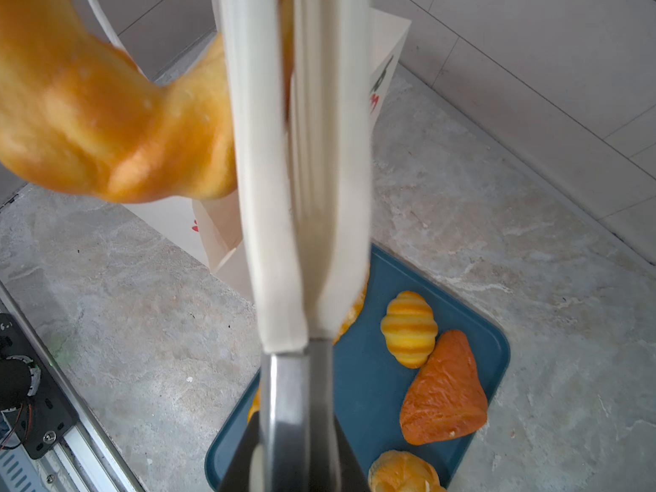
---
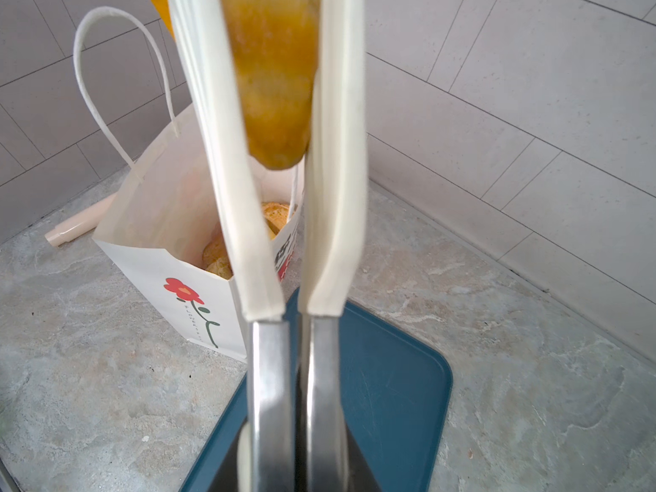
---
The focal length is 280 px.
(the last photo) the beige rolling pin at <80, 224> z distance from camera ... 44.2 centimeters
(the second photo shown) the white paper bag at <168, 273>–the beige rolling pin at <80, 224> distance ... 38.6 centimeters
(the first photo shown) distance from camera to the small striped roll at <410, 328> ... 37.2 centimeters
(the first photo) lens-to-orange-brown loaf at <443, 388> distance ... 36.3 centimeters
